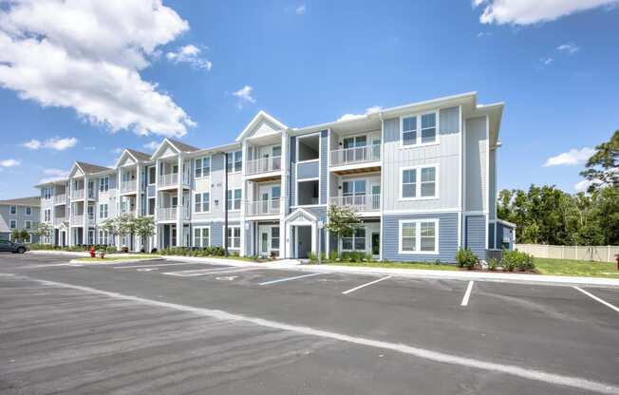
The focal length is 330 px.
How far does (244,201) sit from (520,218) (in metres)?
36.8

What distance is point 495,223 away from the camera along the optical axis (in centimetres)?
2227

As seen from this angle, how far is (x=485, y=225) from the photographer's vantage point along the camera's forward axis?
19891 millimetres

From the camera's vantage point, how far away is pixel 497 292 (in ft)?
36.8

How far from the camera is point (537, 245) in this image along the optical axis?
34.8 metres

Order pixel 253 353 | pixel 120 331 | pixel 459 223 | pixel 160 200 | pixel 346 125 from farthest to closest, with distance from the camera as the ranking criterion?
pixel 160 200
pixel 346 125
pixel 459 223
pixel 120 331
pixel 253 353

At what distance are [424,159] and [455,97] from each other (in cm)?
387

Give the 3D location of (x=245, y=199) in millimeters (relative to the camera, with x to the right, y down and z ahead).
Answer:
(-5380, 199, 28125)

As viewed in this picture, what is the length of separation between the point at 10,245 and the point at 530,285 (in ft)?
162

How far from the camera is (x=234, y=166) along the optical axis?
30.3 meters

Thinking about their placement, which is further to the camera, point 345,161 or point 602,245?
point 602,245

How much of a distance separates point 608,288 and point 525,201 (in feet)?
119

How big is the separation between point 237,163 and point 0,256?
24.1 meters

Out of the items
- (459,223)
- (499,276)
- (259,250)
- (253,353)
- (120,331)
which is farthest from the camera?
(259,250)

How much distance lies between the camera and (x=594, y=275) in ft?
50.8

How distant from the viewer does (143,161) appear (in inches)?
1444

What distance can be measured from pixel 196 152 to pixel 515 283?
2763 cm

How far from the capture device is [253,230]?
28.2m

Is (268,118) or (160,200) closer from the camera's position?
(268,118)

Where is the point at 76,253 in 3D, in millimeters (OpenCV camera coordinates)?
(-24766, 6002, 35594)

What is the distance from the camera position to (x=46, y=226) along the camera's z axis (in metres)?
48.3

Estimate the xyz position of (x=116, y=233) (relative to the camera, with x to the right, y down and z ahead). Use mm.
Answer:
(-20114, 3707, 34875)

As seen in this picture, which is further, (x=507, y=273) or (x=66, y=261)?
(x=66, y=261)
